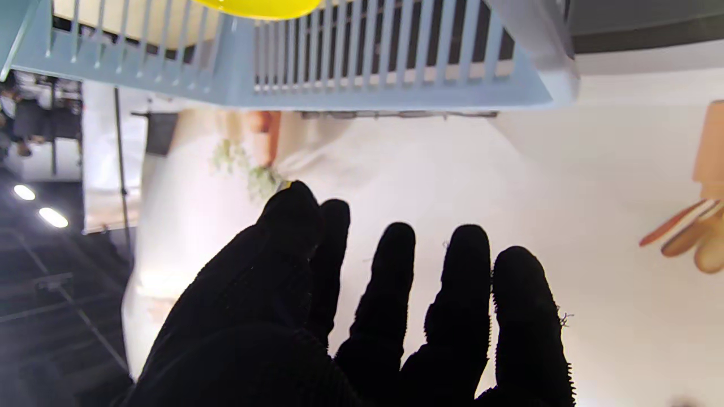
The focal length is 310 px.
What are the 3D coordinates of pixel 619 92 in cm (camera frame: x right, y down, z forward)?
(29.2, -12.8, 33.3)

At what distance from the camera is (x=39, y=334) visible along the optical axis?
110.02 inches

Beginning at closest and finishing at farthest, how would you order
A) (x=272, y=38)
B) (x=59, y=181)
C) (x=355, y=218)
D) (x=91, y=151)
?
(x=272, y=38) < (x=355, y=218) < (x=91, y=151) < (x=59, y=181)

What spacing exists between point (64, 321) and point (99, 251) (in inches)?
35.61

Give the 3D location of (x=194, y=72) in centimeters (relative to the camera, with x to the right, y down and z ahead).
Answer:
(-21.0, -18.2, 41.1)

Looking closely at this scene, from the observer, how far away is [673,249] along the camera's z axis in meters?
0.30

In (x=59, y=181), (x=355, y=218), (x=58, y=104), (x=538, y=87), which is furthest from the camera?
(x=59, y=181)

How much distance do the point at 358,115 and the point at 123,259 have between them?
4221 mm

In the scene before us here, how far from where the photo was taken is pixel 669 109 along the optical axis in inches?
12.07

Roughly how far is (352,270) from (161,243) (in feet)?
2.26

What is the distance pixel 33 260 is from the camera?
3239mm

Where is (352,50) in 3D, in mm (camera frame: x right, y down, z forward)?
(0, -165, 321)

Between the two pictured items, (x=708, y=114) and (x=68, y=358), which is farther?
(x=68, y=358)

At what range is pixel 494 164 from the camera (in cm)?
41.5

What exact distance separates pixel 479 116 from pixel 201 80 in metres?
0.39

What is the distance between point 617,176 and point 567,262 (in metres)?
0.11

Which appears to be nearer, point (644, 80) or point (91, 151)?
point (644, 80)

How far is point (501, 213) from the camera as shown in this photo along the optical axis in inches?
16.09

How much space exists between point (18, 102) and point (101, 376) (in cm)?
247.1

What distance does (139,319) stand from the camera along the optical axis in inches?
40.27

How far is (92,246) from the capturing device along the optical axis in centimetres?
363.9

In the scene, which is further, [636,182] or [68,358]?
[68,358]

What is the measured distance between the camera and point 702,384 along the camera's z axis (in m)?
0.29
